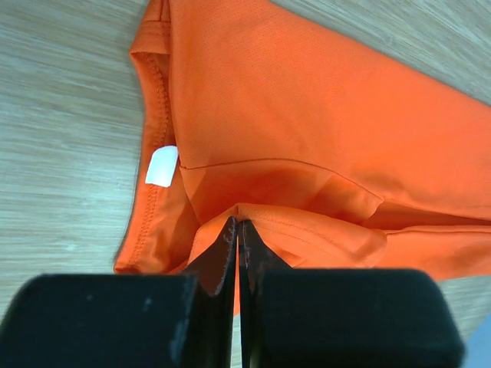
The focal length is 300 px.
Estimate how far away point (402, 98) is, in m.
0.234
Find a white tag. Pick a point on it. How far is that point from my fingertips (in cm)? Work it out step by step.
Where the fingertips would meet: pixel (239, 222), depth ~ 14.9 cm
White tag: pixel (161, 172), depth ~ 17.9 cm
Forward = object depth - fingertip depth = 17.9 - 14.9 = 3.0 cm
Right of the fingertips ~ -4.7 cm
Down from the fingertips ~ -2.6 cm
Distance = sqrt(forward**2 + right**2 + down**2) = sqrt(3.0**2 + (-4.7)**2 + (-2.6)**2) = 6.2 cm
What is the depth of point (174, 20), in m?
0.148
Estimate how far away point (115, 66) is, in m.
0.151
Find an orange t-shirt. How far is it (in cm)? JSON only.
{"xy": [354, 159], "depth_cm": 24.7}
